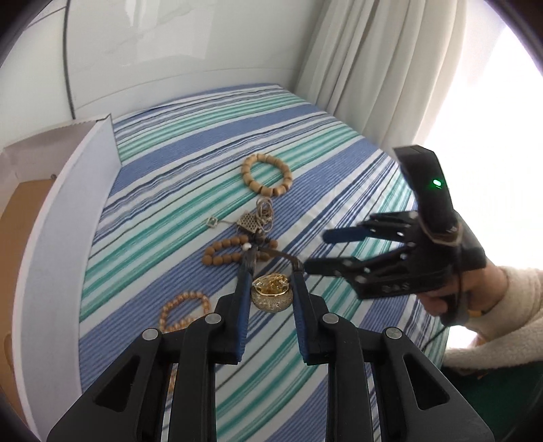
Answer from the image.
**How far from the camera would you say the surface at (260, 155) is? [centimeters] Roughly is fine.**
Around 34 cm.

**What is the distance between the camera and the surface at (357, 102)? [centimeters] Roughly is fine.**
Around 54 cm.

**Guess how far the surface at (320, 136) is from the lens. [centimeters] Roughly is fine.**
Around 46 cm.

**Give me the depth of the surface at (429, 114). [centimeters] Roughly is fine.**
Around 39 cm.

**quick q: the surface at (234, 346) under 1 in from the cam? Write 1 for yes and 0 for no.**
0

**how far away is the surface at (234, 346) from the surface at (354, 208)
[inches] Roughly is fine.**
Around 13 in.

